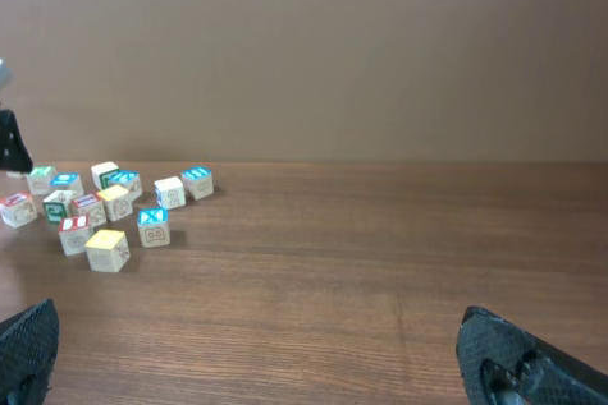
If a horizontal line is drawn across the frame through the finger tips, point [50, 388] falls below it.
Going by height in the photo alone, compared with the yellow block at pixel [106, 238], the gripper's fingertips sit lower.
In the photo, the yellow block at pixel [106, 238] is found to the left of the gripper.
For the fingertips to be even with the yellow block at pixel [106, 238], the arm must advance 27.4 cm.
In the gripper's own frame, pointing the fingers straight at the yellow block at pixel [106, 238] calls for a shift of 15.2 cm to the left and 15.7 cm down.
